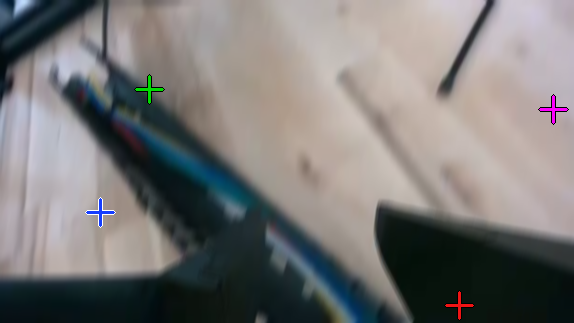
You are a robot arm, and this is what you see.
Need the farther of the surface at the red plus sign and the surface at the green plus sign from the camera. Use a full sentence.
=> The surface at the green plus sign is the farther one.
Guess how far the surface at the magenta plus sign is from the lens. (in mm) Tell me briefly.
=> Roughly 166mm from the viewpoint.
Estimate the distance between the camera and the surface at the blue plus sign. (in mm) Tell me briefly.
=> Roughly 258mm.
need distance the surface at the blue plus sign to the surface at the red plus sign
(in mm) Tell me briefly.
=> Around 274mm, point to point.
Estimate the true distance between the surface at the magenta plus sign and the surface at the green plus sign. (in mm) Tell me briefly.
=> I'd say 319mm.
